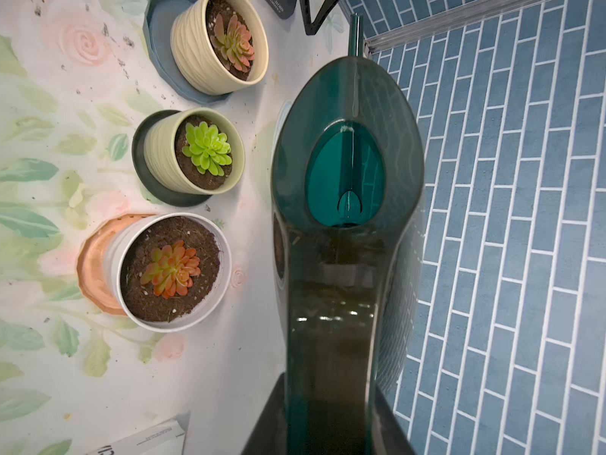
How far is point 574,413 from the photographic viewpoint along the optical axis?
40.8 cm

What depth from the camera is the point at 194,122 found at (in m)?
0.344

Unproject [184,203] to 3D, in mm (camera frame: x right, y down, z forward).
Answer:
(-182, -33, 410)

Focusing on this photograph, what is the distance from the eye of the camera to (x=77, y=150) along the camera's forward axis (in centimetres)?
32.5

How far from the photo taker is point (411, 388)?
0.569 metres

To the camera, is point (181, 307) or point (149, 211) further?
point (149, 211)

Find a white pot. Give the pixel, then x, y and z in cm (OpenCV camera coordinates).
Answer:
[117,252], at (-18.9, 2.5, 27.3)

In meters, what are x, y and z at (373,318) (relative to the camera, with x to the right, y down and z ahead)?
(0.017, 0.020, 0.060)

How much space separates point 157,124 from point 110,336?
275 millimetres

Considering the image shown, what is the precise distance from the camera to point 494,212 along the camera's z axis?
0.551m

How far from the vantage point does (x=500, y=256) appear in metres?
0.524

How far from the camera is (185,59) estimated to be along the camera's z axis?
37.2 cm

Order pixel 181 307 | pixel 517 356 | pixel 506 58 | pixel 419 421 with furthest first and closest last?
pixel 506 58 > pixel 419 421 > pixel 517 356 > pixel 181 307

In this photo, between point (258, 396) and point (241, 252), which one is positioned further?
point (258, 396)

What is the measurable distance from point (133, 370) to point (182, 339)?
7.4 cm

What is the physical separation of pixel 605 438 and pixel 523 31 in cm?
79.7

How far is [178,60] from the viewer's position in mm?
382

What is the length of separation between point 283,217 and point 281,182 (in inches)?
0.50
